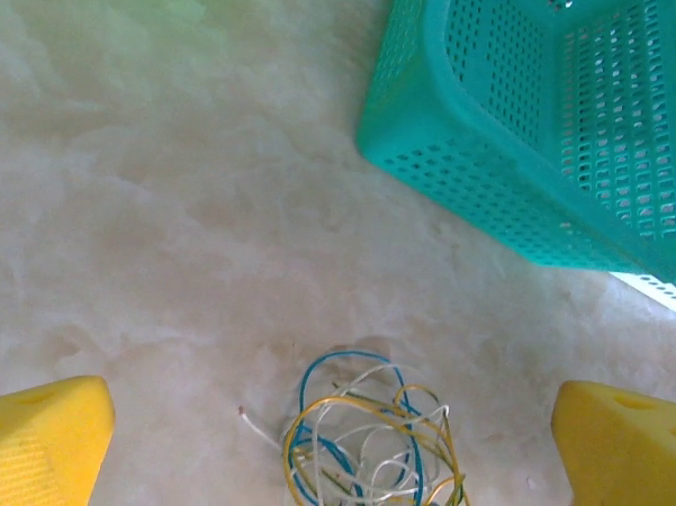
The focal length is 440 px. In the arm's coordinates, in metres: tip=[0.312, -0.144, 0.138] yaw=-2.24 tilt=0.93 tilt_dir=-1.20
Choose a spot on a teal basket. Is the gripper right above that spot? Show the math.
Teal basket: at (530, 101)
Spot straight below the gripper: (171, 390)
Gap right in the picture: about 0.291 m
Gap up in the picture: about 0.252 m
Picture right, in the arm's axes = (cos(yaw), sin(yaw)) = (cos(-2.24), sin(-2.24)) = (-0.620, -0.784)
Picture up, in the arm's axes = (-sin(yaw), cos(yaw)) = (0.784, -0.620)
Move = gap right * picture right + gap up * picture up = 0.291 * (-0.620, -0.784) + 0.252 * (0.784, -0.620) = (0.017, -0.384) m
Goal = tip + move = (0.312, -0.144) + (0.017, -0.384) = (0.329, -0.528) m
Distance to move = sqrt(0.017^2 + (-0.384)^2) = 0.384 m
Lined up (within 0.02 m)? 0.384 >= 0.02, so no
